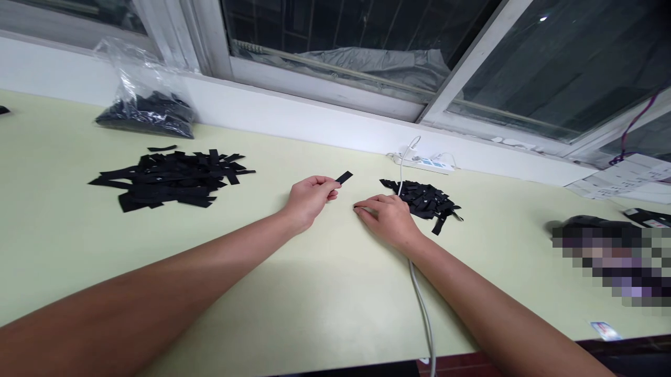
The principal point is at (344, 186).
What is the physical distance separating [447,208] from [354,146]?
1.197 feet

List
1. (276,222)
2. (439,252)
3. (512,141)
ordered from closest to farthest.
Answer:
1. (276,222)
2. (439,252)
3. (512,141)

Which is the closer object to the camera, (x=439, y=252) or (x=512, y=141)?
(x=439, y=252)

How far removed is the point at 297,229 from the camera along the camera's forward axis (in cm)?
24.0

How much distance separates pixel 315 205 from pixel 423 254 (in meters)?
0.18

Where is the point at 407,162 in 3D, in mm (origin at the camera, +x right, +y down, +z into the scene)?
(214, -110, 574)

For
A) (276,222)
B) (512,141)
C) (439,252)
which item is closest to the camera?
(276,222)

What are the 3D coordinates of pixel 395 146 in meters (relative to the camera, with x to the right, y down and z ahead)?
(0.186, -0.194, 0.614)

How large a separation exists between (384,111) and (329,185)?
0.51m

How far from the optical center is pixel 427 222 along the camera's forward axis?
37.0cm

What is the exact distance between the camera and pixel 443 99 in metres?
0.55

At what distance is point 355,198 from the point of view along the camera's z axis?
0.39 meters

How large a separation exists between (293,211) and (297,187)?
67mm

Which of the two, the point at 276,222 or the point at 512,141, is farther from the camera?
the point at 512,141

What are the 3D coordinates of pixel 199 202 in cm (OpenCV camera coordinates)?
(-24.1, 3.5, 27.8)

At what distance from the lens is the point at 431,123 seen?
0.60 m

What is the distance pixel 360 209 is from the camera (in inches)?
13.11

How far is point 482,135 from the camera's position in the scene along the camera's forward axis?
66.0cm

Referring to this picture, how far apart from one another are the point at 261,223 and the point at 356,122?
48.4 centimetres

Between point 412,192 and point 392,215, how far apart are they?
152mm

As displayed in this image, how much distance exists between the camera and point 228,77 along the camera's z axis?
50.1 centimetres

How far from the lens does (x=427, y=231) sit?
0.35 metres
